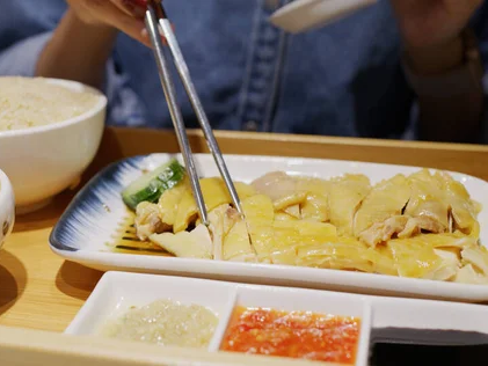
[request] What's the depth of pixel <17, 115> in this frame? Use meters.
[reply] 0.575 metres
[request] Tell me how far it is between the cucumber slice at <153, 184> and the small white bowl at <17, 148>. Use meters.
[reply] 0.085 metres
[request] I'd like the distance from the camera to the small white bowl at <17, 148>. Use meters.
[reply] 0.556 metres
